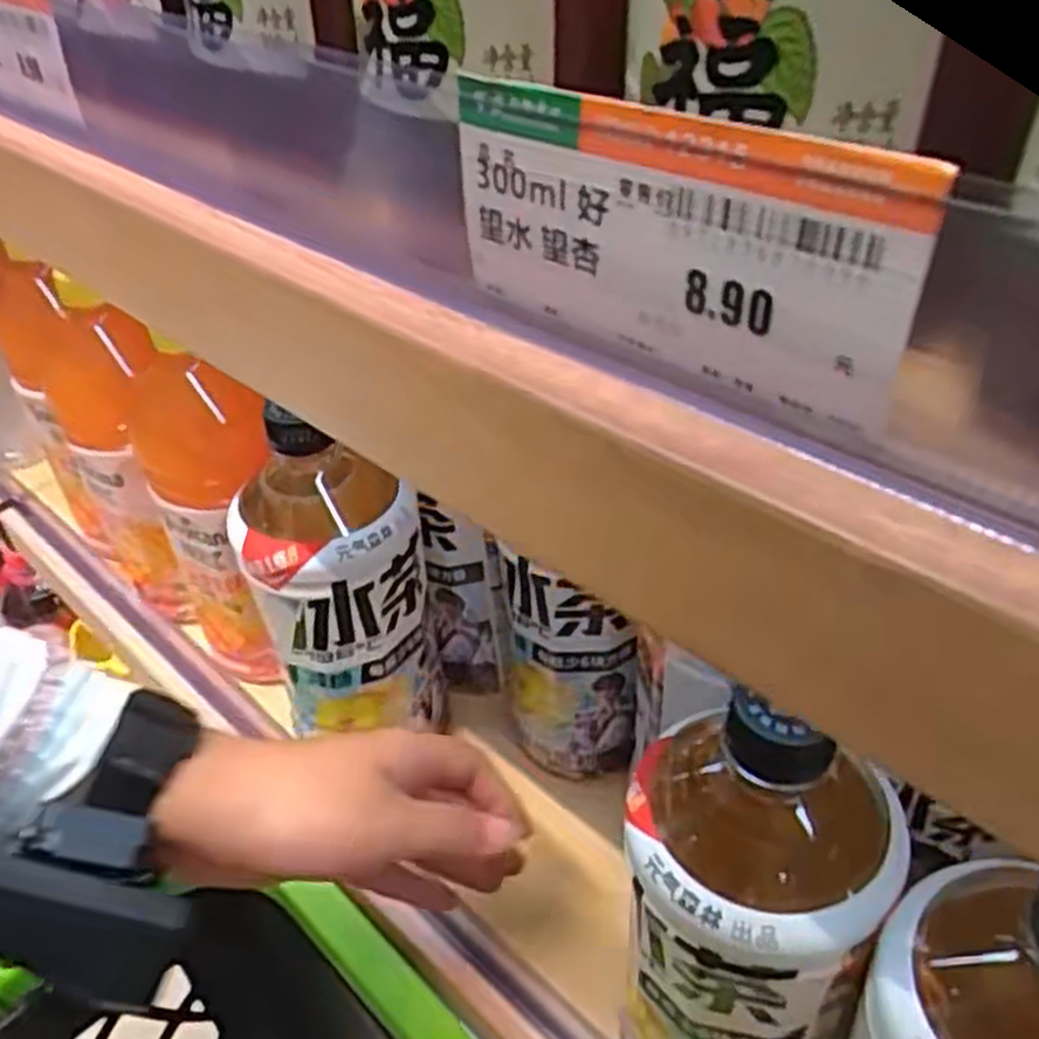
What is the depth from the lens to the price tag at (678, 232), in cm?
14.2
